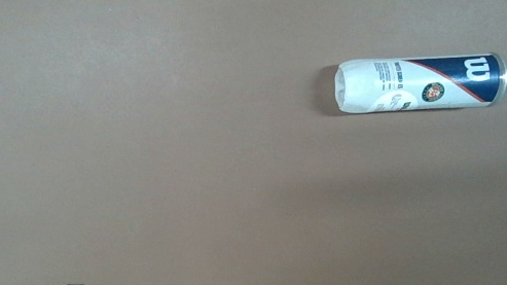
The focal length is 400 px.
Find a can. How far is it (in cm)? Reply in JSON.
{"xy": [458, 81], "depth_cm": 53.0}
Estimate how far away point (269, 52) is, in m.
0.60
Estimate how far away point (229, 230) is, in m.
0.65
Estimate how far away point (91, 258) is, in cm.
66.4
